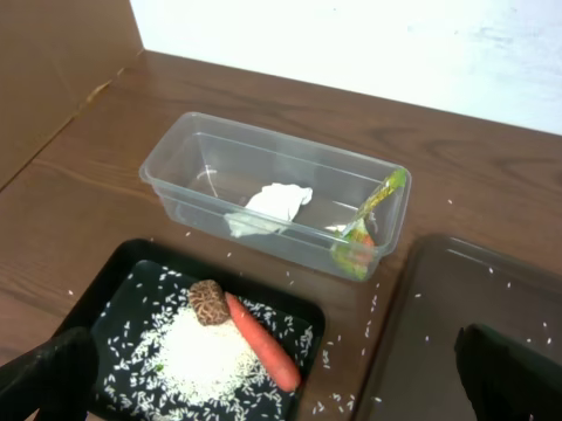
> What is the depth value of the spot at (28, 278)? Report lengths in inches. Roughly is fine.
19 inches.
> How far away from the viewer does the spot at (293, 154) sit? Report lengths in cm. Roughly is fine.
The depth is 52 centimeters.
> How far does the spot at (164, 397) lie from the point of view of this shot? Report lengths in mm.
Depth: 399 millimeters.
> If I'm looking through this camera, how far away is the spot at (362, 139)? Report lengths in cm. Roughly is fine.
The depth is 63 centimeters.
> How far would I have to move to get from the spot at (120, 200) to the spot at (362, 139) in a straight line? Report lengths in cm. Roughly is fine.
roughly 40 centimeters
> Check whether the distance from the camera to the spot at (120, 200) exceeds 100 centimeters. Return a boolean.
false
